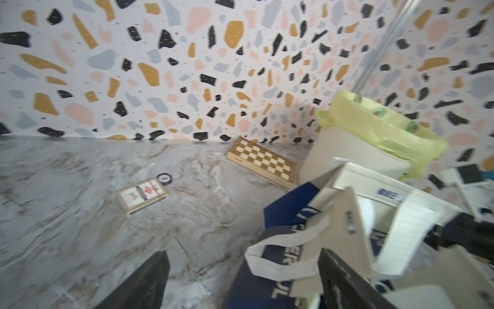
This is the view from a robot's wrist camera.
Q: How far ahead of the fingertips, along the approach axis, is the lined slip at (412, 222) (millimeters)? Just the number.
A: 121
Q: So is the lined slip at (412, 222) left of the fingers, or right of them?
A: right
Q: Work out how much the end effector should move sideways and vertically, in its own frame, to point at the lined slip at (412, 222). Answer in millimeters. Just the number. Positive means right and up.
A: (240, -96)
